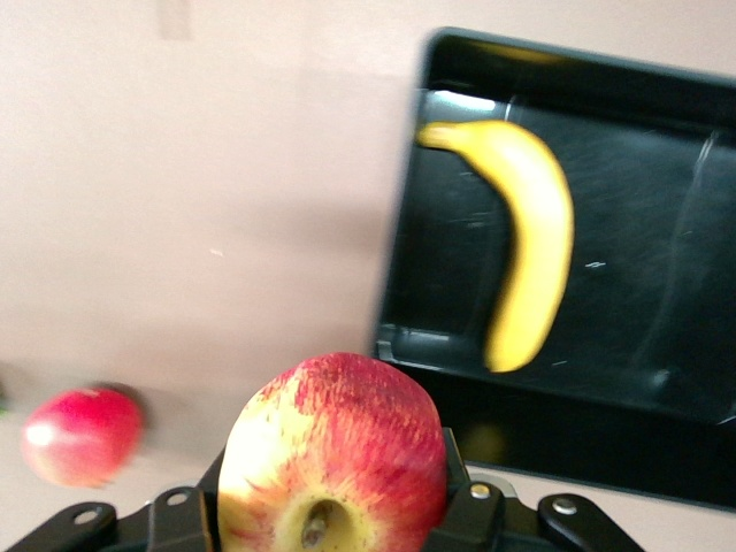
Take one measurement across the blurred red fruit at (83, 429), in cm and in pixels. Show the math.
Physical size ~ 7.7 cm
Opposite edges: (83, 389), (83, 487)
Size in the image = 487 - 389 = 98 px
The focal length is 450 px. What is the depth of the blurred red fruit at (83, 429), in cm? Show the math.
Depth = focal length * physical size / size in the image = 450 * 7.7 / 98 = 35.4 cm
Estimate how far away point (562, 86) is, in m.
0.266
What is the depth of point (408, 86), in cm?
31.1
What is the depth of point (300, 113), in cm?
32.0
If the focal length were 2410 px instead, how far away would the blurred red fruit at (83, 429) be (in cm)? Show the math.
Depth = focal length * physical size / size in the image = 2410 * 7.7 / 98 = 189.4 cm
